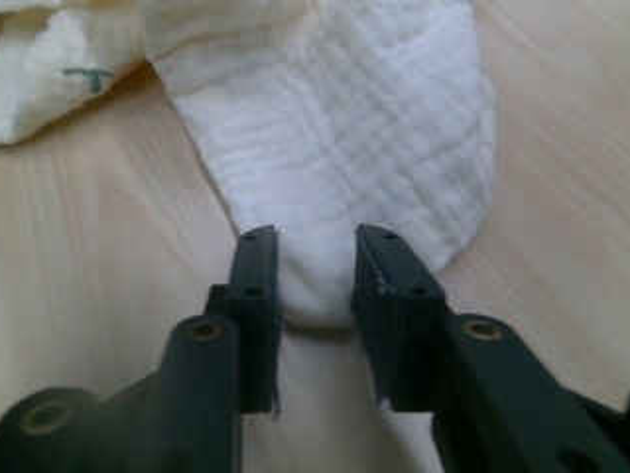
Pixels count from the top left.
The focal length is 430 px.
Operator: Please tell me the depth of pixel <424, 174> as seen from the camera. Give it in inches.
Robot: 3.8
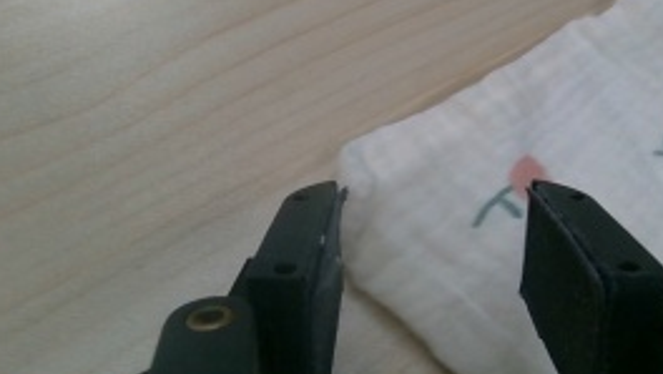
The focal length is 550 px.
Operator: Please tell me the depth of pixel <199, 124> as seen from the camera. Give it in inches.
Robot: 5.3
